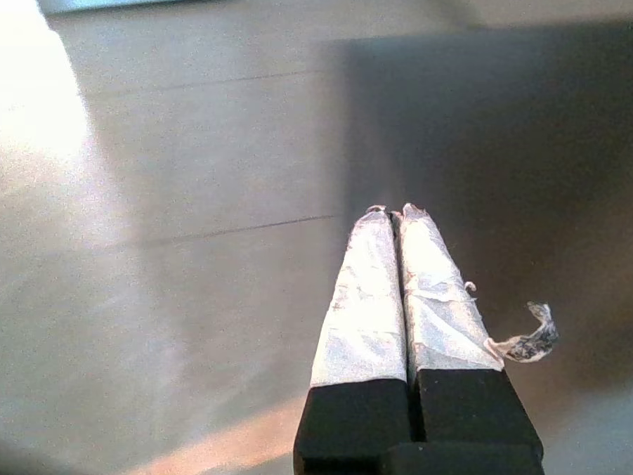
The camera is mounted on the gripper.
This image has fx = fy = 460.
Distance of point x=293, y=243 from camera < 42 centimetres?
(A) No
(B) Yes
A
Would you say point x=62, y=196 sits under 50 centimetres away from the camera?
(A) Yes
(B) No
B
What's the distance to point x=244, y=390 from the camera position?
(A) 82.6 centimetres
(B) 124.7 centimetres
A
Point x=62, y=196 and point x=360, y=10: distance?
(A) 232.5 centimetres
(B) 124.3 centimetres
B
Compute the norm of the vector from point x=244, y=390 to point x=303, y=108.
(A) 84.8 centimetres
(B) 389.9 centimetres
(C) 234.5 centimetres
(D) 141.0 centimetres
A
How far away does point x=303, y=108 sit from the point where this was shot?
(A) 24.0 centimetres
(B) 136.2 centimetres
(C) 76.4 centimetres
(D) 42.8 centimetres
B
